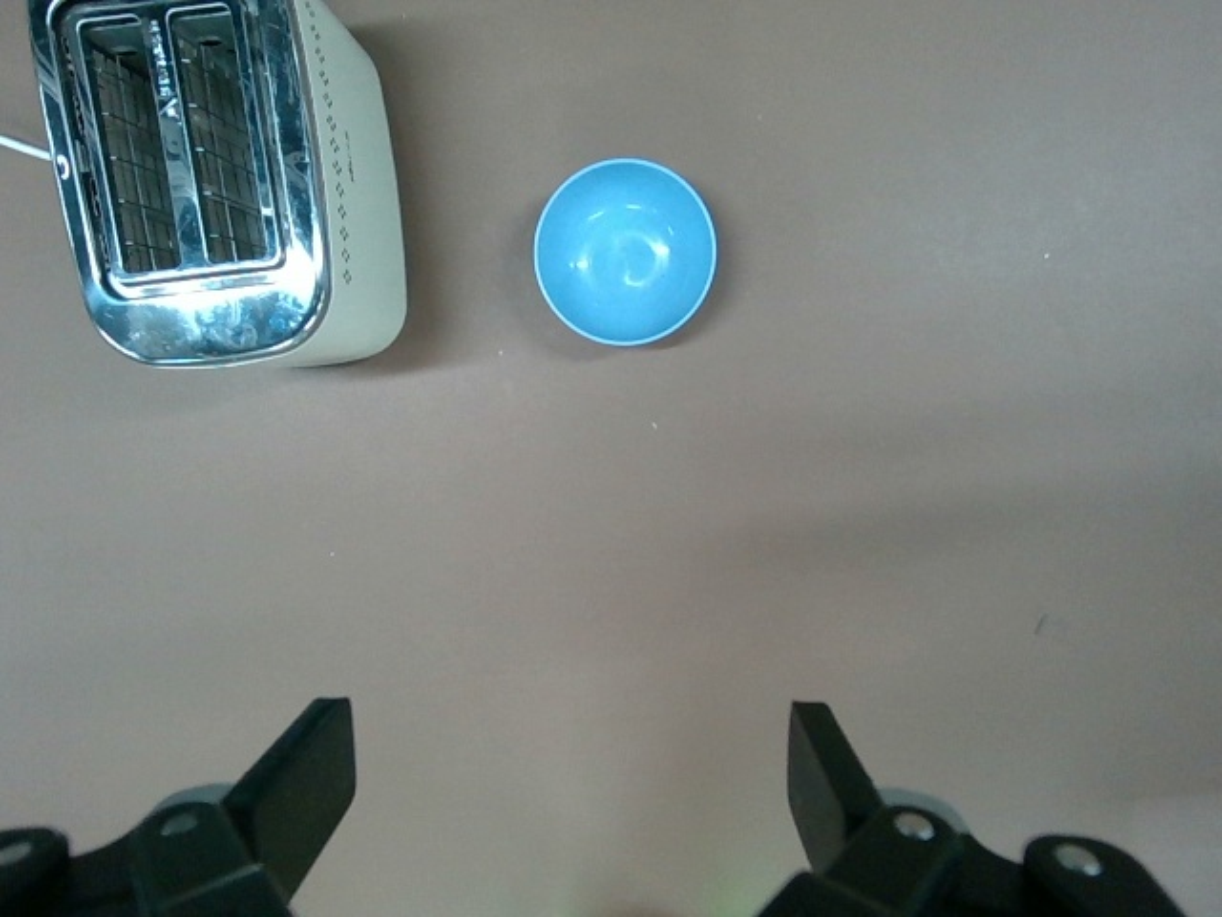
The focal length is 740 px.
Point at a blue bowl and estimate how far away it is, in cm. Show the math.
Position in the image: (625, 239)
Edges: (625, 159), (625, 344)
Size in the image = 344 - 159 = 185 px
Real size ~ 13.5 cm
Distance from the camera = focal length * real size / size in the image = 740 * 13.5 / 185 = 54.0 cm
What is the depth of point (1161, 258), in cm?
58.3
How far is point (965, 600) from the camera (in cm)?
62.8
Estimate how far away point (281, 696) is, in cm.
65.5
